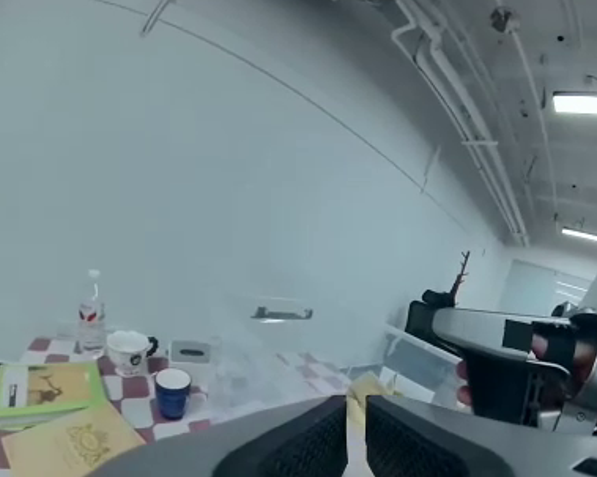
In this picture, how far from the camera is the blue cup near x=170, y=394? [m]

0.41

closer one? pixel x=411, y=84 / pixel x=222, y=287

pixel x=222, y=287

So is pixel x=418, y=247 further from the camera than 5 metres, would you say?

No.

